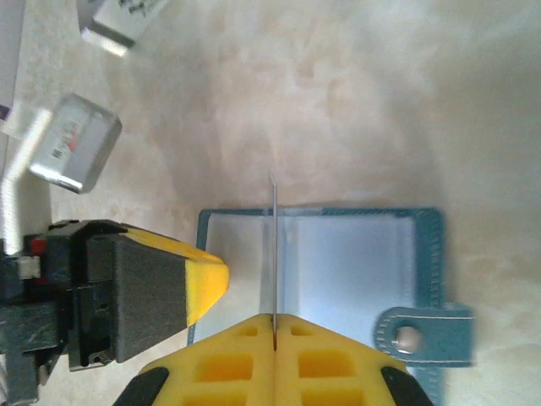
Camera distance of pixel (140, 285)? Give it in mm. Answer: 159 millimetres
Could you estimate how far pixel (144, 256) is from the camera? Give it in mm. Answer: 159 millimetres
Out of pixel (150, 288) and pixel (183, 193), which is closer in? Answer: pixel (150, 288)
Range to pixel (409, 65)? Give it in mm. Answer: 161 millimetres
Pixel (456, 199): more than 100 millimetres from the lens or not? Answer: yes
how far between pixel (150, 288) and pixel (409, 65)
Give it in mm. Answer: 166 millimetres
